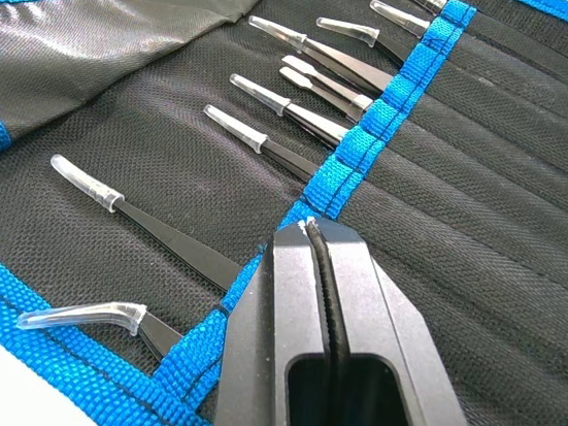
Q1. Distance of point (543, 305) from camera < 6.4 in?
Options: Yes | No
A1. Yes

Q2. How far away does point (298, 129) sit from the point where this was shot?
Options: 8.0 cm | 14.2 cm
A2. 14.2 cm

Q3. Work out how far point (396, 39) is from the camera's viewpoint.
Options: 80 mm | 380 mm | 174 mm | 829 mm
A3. 174 mm

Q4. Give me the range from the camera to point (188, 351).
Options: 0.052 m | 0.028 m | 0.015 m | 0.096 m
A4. 0.096 m

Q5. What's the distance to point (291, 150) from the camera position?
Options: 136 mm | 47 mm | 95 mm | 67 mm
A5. 136 mm

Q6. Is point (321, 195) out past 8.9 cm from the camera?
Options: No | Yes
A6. Yes

